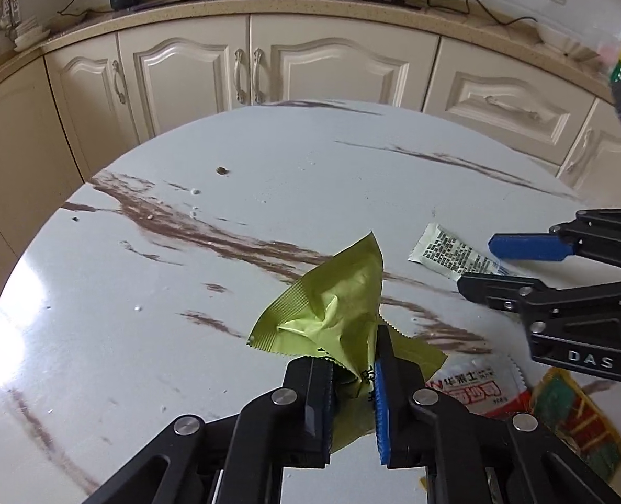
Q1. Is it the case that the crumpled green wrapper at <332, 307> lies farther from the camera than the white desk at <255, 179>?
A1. No.

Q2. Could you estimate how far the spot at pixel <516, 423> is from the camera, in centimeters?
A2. 5.7 cm.

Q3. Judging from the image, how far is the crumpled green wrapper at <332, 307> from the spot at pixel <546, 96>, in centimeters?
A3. 81.4 cm.

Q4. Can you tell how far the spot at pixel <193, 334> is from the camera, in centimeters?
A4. 19.2 cm.

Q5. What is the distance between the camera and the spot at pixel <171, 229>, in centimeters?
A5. 24.9 cm.

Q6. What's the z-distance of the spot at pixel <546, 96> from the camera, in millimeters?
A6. 577 mm.

